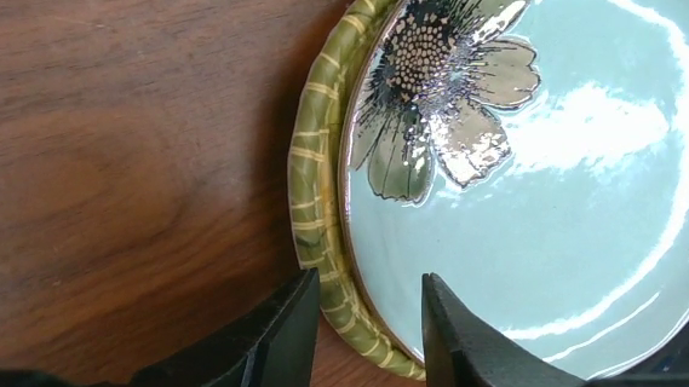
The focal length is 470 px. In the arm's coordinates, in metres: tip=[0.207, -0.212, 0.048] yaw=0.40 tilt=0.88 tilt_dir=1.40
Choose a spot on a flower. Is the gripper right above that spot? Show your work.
Flower: at (445, 67)
Going straight down, the gripper lands at: (346, 270)
Offset right in the image ≈ 0.039 m
Offset up in the image ≈ 0.070 m
Image right, in the arm's axes = (cos(yaw), sin(yaw)) = (cos(0.40), sin(0.40)) = (0.921, 0.389)
Image up, in the arm's axes = (-sin(yaw), cos(yaw)) = (-0.389, 0.921)
Move = offset right · image right + offset up · image up = 0.039 · (0.921, 0.389) + 0.070 · (-0.389, 0.921) = (0.009, 0.080) m
Goal = tip + move = (0.207, -0.212) + (0.009, 0.080) = (0.216, -0.132) m
Length of the move = √(0.009² + 0.080²) = 0.081 m
Lined up (within 0.02 m)? 0.081 ≥ 0.02, so no
